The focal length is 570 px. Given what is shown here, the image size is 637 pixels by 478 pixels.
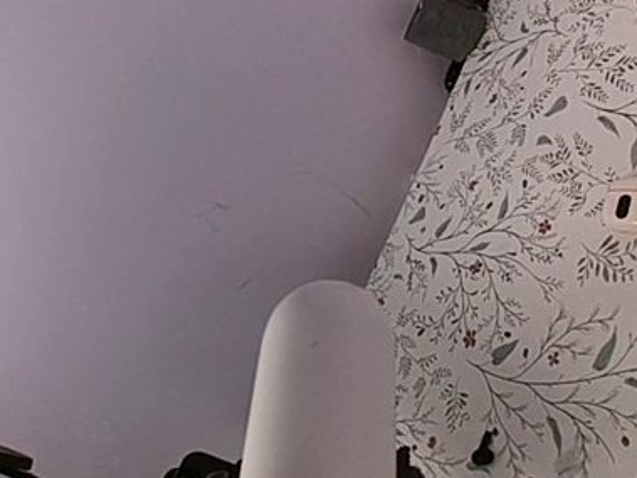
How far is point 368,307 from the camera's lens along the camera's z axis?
9.9cm

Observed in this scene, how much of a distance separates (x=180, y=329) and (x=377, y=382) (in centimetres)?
68.7

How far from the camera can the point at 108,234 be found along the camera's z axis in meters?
0.688

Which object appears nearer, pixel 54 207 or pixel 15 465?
pixel 15 465

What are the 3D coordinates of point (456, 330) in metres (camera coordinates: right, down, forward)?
(0.136, 0.092, 0.554)

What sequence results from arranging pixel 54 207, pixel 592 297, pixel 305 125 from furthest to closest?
pixel 305 125 → pixel 54 207 → pixel 592 297

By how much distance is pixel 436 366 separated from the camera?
558mm

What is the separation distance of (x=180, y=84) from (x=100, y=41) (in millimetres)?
117

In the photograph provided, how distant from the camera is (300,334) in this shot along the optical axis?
0.306ft

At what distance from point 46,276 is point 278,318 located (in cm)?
66.1

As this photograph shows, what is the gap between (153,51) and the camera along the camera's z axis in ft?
2.191

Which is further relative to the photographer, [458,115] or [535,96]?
[458,115]

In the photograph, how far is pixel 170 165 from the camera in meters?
0.701

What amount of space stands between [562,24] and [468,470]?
1.561ft

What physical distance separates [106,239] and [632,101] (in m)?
0.609

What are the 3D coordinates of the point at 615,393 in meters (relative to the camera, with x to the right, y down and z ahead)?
(0.213, 0.113, 0.364)

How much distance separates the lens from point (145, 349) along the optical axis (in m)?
0.728

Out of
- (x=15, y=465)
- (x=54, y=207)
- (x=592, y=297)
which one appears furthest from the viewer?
(x=54, y=207)

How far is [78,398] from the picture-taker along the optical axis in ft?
2.314

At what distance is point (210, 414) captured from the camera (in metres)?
0.776

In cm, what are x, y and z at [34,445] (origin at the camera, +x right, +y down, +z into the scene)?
(-38.8, 28.9, 69.1)

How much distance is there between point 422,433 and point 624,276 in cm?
24.5

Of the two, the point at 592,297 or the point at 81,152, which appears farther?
the point at 81,152
